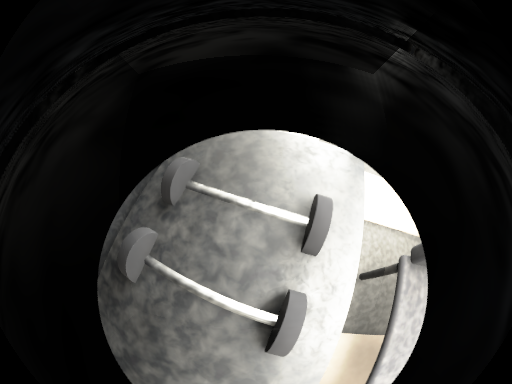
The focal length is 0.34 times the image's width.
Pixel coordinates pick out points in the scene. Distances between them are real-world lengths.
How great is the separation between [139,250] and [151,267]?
0.205 feet

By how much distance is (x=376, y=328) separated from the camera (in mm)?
807

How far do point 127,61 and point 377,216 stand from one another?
1.70m

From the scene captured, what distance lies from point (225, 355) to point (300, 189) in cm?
52.2

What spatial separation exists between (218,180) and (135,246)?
0.33 metres

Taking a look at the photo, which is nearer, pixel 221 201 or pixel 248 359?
pixel 248 359

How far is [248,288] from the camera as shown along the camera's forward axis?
38.7cm

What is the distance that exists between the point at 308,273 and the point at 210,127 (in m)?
0.46

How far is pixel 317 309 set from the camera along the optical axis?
0.35 meters

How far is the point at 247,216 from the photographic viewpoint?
49.0 centimetres

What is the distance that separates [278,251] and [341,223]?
205 millimetres

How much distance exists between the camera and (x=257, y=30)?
0.07 metres

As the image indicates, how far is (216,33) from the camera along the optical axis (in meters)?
0.08

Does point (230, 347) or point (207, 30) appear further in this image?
point (230, 347)

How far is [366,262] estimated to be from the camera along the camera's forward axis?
110.4 centimetres

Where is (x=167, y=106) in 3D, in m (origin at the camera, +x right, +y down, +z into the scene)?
(-0.015, -0.014, 0.024)

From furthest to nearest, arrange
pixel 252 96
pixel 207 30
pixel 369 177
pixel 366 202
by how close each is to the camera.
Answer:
pixel 369 177 > pixel 366 202 > pixel 207 30 > pixel 252 96

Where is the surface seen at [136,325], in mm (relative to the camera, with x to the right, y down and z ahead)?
(-346, 386, 312)

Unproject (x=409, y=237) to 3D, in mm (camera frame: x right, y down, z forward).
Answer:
(1451, 430, 1155)

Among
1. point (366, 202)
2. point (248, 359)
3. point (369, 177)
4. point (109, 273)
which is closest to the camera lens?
point (248, 359)

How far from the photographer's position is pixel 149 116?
0.074ft

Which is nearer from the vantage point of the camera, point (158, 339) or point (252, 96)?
point (252, 96)

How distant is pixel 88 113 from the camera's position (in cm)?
3.1
